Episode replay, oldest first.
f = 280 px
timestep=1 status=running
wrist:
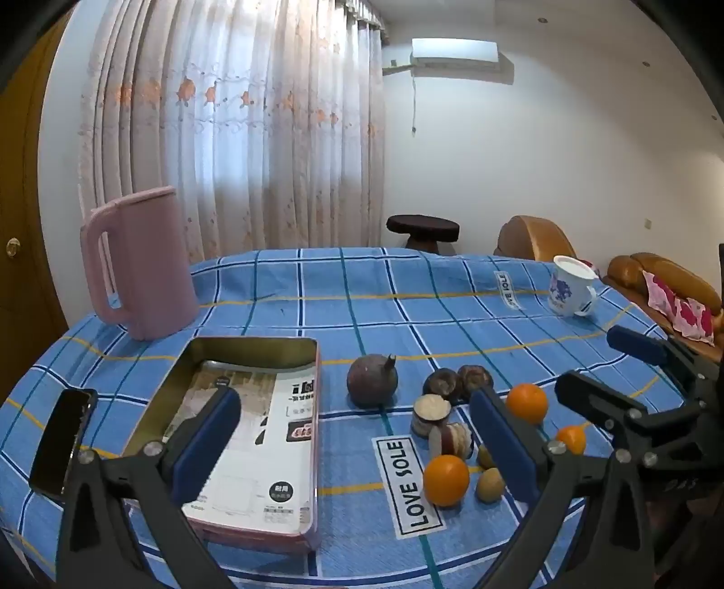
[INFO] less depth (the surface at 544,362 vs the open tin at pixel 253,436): The open tin at pixel 253,436.
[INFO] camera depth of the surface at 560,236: 119.7 cm.
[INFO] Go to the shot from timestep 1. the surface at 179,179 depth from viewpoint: 81.5 cm.
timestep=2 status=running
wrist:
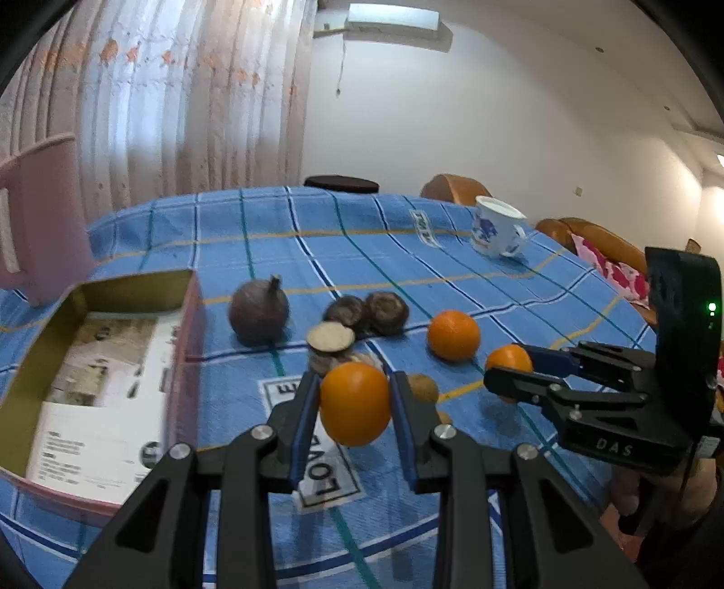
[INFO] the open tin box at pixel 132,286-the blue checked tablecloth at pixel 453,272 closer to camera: The open tin box.
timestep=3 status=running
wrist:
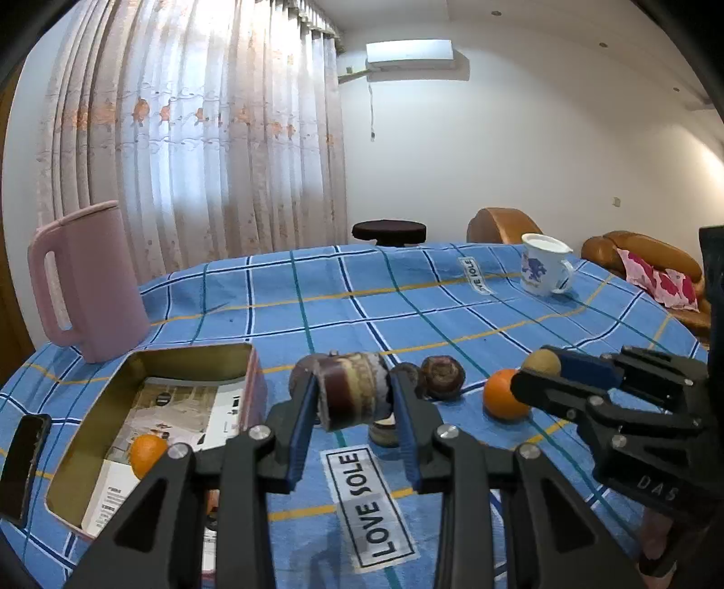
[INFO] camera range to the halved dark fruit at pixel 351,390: 10.8 cm.
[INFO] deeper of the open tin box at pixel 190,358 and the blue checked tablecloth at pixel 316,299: The blue checked tablecloth.
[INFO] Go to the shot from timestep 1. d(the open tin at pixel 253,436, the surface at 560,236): 167.0 cm.
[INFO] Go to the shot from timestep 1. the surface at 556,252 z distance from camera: 113.0 cm.
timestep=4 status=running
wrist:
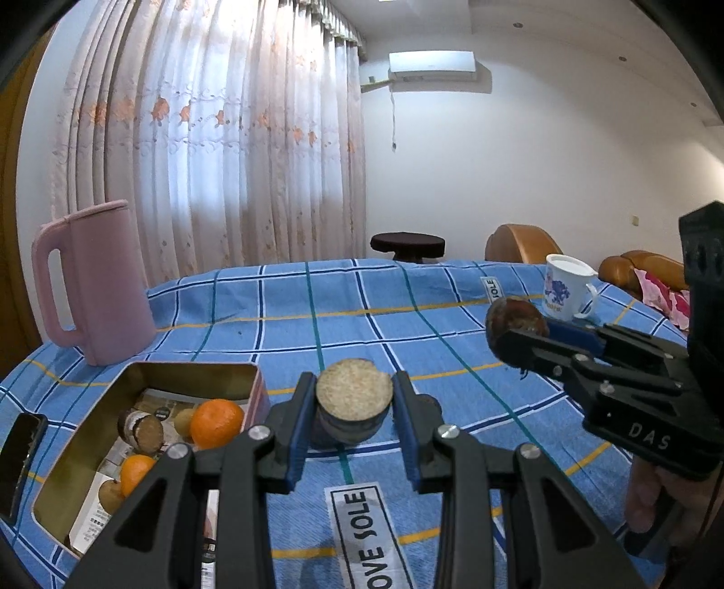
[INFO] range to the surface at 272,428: 8.0 cm.
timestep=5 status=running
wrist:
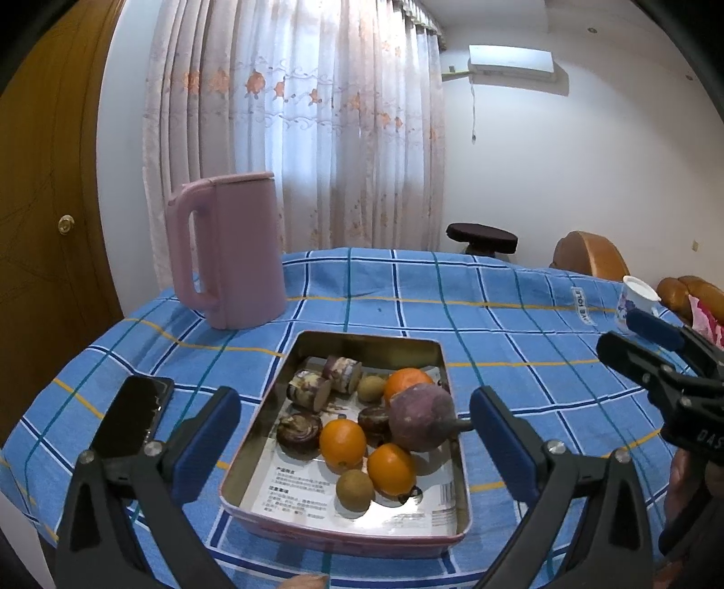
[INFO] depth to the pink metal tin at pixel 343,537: 10.9 cm.
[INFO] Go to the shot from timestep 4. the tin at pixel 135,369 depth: 20.7 cm.
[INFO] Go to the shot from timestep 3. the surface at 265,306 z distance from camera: 40.3 cm.
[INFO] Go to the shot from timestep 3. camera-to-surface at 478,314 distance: 37.0 cm.
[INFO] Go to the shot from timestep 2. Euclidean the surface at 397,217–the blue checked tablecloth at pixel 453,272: 16.0 cm.
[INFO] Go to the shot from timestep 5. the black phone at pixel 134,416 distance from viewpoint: 20.0 cm.
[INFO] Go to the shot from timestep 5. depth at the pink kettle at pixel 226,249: 32.7 cm.
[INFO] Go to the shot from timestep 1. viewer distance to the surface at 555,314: 43.8 cm.
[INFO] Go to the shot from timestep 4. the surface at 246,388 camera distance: 22.7 cm.
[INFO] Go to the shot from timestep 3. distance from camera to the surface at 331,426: 10.9 cm.
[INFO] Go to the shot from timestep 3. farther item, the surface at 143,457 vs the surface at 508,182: The surface at 508,182.
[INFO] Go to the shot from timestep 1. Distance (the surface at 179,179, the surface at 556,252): 175.2 cm.
